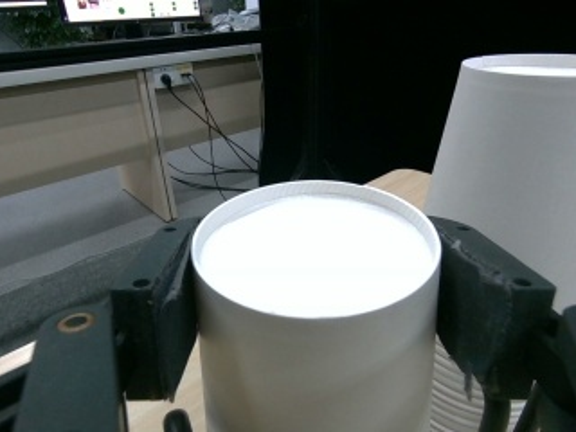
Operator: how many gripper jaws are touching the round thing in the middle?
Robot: Two jaws are touching it, one on each side.
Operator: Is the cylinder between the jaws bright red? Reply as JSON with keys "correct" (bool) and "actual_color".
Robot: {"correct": false, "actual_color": "white"}
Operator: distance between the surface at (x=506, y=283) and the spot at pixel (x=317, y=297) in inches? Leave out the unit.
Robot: 1.3
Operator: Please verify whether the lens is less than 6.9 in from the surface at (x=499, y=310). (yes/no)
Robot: yes
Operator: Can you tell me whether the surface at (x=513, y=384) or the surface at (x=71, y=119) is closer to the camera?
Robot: surface at (x=513, y=384)
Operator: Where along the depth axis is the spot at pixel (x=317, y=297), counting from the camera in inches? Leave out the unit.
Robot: 2.9
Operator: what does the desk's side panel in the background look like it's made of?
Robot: It looks like light wood or wood laminate.
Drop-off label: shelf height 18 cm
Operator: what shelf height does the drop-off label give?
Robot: 18 cm
